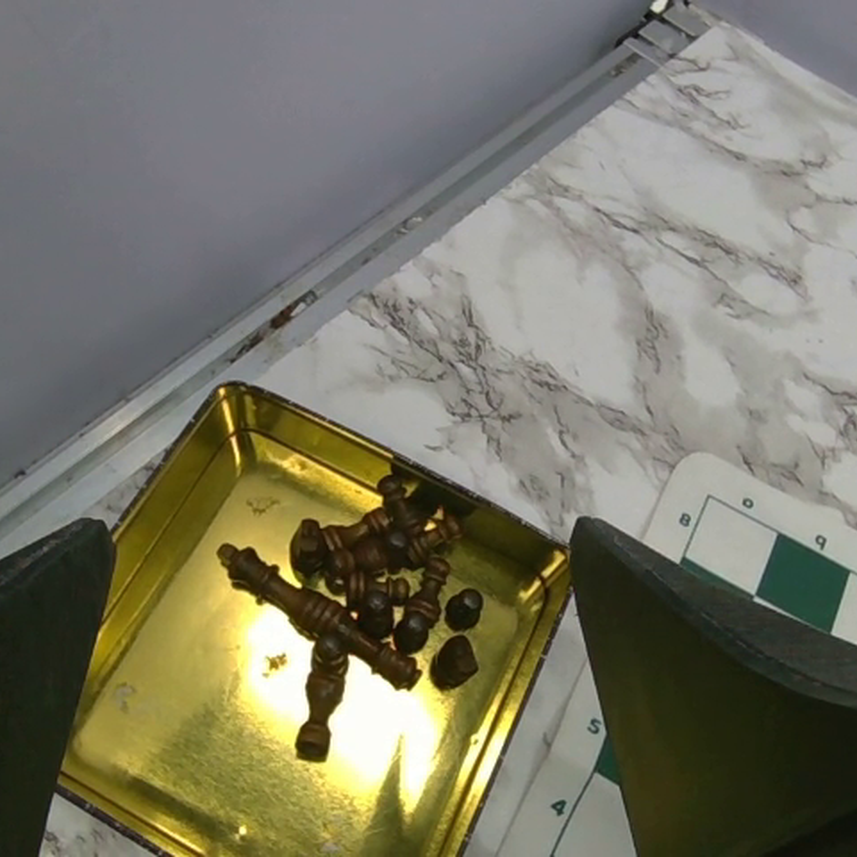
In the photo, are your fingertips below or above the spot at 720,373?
Below
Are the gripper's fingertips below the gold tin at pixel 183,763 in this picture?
No
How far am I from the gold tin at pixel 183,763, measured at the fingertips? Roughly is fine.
About 21 centimeters
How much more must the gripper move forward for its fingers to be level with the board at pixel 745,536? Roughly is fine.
About 12 centimeters
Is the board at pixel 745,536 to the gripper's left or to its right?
Right
